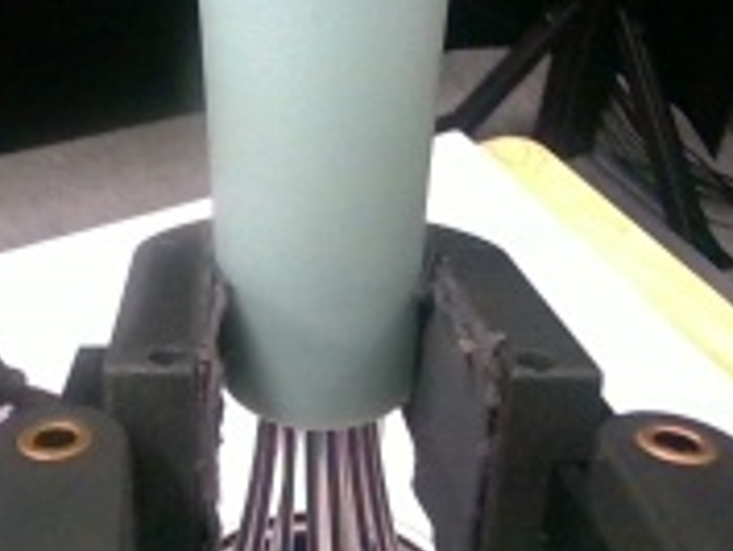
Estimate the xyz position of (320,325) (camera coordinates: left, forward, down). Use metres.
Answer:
(0.005, 0.093, 0.005)

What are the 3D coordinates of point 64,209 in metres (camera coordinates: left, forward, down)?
(0.486, 1.389, -0.106)

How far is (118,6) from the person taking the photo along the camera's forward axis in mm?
1260

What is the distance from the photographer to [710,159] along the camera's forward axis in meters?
1.56

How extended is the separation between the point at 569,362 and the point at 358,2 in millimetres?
36

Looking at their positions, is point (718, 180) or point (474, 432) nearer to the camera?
point (474, 432)

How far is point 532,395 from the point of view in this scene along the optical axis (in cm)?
7.8

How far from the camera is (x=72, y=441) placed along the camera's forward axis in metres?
0.07

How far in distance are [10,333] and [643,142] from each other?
1243mm

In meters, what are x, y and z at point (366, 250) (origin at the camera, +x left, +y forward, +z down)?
(0.000, 0.090, -0.002)

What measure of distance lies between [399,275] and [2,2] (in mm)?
1238

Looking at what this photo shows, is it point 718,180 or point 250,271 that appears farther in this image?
point 718,180

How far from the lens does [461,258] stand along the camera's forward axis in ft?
0.33

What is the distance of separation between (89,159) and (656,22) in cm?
95.0

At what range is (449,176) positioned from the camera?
58.8 cm

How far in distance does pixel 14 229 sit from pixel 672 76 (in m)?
1.08

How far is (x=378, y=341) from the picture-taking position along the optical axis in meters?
0.10

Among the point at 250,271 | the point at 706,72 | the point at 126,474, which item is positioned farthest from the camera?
the point at 706,72

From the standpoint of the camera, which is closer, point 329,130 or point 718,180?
point 329,130

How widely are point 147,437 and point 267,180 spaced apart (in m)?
0.03

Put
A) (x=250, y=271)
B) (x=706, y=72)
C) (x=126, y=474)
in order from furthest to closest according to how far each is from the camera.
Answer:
(x=706, y=72), (x=250, y=271), (x=126, y=474)

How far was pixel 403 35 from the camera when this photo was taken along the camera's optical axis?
3.18 inches

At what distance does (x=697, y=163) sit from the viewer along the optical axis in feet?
5.14
